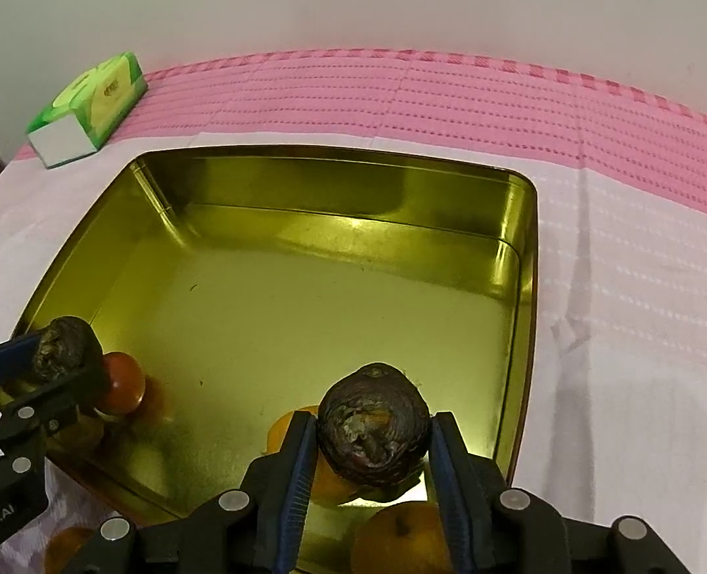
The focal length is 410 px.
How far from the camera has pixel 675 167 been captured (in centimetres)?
23.0

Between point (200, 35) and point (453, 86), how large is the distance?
0.313 m

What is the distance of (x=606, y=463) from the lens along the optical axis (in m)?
0.134

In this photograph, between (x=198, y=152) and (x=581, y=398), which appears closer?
(x=581, y=398)

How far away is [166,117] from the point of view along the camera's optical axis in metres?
0.359

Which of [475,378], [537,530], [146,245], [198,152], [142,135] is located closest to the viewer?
[537,530]

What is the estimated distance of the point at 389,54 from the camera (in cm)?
35.3

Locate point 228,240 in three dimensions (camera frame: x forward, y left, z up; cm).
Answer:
(23.5, 7.4, 2.9)

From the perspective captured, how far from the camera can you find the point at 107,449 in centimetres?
16.9

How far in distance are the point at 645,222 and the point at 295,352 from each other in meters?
0.221

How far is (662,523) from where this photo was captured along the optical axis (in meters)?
0.113

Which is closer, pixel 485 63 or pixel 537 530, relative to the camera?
pixel 537 530

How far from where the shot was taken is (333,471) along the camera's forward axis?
11.1cm

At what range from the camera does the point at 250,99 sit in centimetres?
34.3

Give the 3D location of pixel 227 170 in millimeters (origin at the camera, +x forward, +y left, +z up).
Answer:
(224, 74, 69)

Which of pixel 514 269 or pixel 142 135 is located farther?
pixel 142 135

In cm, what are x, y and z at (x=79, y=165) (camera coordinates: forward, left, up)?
(34.9, 29.2, 13.5)

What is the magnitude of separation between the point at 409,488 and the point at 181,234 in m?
0.203

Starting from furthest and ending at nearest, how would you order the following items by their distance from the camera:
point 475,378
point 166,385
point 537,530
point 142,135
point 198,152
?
point 142,135 > point 198,152 > point 166,385 > point 475,378 > point 537,530

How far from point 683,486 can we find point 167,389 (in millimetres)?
250

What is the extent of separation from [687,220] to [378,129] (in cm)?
22.9

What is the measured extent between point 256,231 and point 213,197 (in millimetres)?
44

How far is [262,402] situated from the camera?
17.4 centimetres
